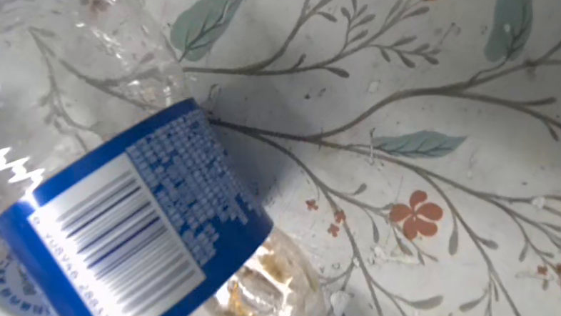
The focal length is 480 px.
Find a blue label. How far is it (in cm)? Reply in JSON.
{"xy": [130, 235], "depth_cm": 10.7}
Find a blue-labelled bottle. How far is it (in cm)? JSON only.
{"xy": [50, 113], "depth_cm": 11.1}
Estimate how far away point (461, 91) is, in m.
0.15
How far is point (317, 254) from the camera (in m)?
0.16
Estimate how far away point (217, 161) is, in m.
0.13
